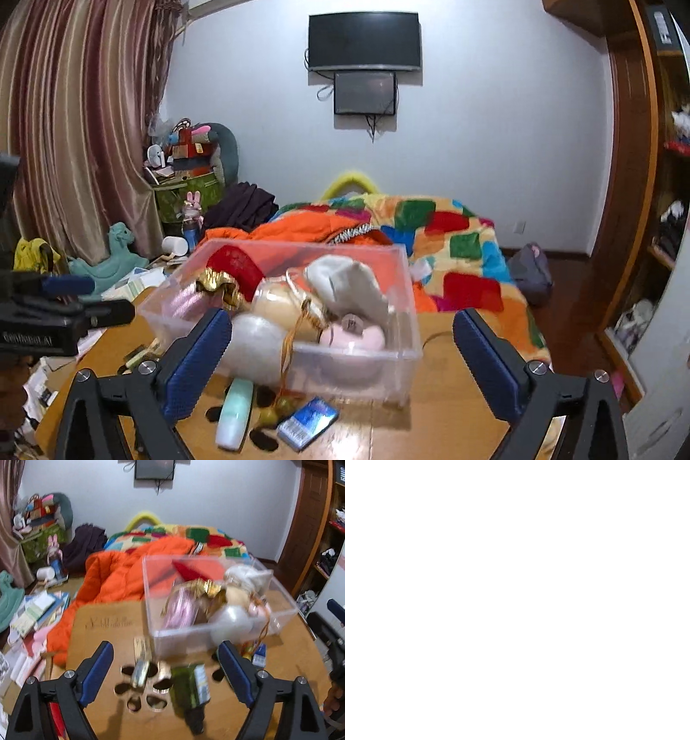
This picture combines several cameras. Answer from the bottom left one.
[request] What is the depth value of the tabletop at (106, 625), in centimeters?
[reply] 23.9 cm
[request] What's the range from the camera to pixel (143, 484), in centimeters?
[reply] 126.9 cm
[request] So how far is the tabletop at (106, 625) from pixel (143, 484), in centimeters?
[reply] 165.8 cm
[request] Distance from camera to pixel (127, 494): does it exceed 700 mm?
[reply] yes
